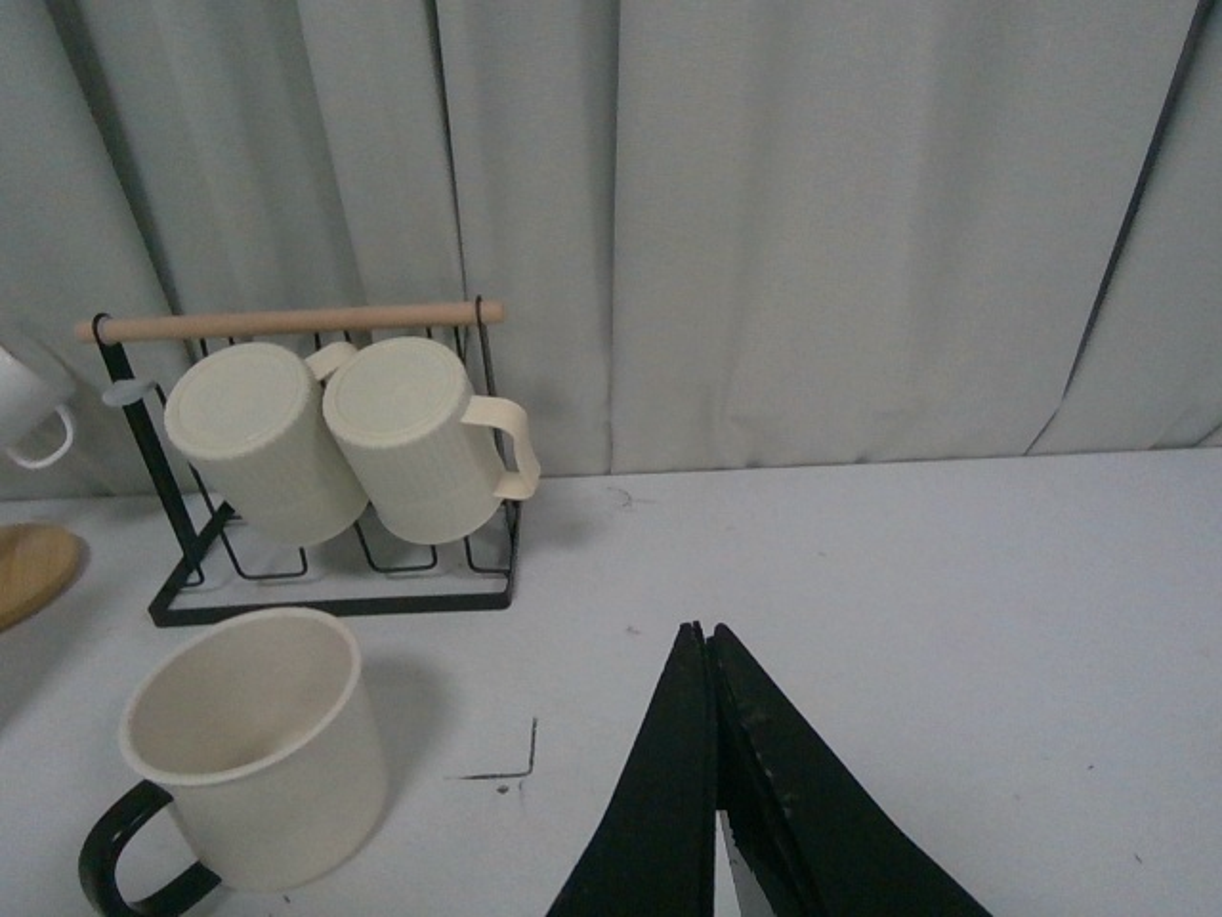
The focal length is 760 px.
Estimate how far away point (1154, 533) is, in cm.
52.1
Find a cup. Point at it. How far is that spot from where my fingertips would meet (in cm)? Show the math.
Where the fingertips would meet: pixel (672, 638), depth ≈ 10.0 cm
Cup: pixel (405, 415), depth ≈ 37.5 cm
Ahead = object depth - fingertip depth = 37.5 - 10.0 = 27.5 cm
Right of the fingertips ≈ -11.0 cm
Down from the fingertips ≈ -4.8 cm
Total distance = sqrt(ahead^2 + right^2 + down^2) = sqrt(27.5^2 + (-11.0)^2 + (-4.8)^2) = 30.0 cm
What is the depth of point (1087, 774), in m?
0.366
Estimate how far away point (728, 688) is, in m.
0.084
